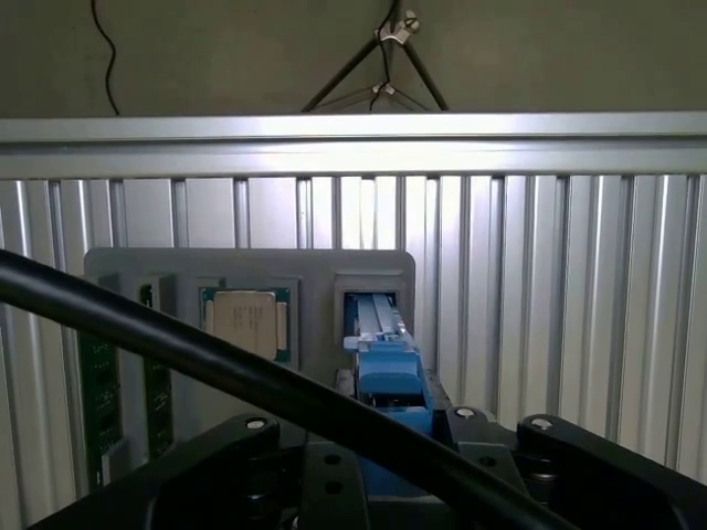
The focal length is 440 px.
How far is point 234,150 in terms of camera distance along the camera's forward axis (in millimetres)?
270

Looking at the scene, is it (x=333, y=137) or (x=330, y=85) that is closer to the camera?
(x=333, y=137)

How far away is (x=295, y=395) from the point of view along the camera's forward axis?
0.237 feet

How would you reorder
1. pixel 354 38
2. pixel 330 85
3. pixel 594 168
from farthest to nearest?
pixel 354 38
pixel 330 85
pixel 594 168

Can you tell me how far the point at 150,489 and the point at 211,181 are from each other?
0.223 meters

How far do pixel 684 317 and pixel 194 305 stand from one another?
0.310 meters

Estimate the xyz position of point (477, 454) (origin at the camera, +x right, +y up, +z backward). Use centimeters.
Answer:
(2.6, -3.9, -9.1)

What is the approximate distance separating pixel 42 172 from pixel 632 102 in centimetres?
126.8

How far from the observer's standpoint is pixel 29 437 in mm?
290

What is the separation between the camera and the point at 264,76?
1.065m

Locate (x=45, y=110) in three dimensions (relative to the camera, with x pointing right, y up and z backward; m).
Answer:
(-0.771, 0.399, -1.078)

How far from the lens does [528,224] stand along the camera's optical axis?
0.272 meters

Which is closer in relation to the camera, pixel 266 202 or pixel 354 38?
pixel 266 202

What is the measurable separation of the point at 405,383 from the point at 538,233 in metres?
0.193

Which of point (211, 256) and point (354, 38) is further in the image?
point (354, 38)

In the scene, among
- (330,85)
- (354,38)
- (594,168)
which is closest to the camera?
(594,168)

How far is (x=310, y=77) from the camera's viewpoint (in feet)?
3.491

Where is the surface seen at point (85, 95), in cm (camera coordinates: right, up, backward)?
(-66.7, 43.4, -107.1)

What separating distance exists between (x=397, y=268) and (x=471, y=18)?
1053mm

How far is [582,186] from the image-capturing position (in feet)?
0.885

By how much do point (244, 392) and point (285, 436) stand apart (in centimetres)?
4.1

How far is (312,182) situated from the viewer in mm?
271

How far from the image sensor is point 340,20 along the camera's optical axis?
1057 millimetres
